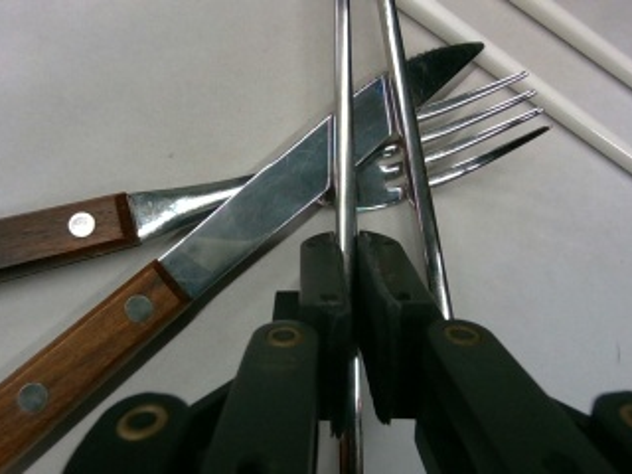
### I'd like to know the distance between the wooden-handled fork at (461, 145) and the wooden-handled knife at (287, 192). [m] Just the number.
0.054

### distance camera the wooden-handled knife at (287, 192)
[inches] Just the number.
4.3

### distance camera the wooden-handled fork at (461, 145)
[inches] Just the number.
4.9

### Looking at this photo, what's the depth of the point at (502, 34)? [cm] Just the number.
13.6

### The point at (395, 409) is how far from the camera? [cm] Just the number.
7.3

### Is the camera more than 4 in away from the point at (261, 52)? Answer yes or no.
yes

